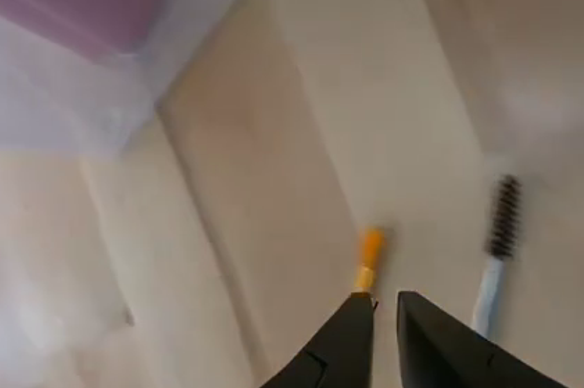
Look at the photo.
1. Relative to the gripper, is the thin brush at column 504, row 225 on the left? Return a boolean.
false
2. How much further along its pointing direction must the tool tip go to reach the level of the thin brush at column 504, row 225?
2.9cm ahead.
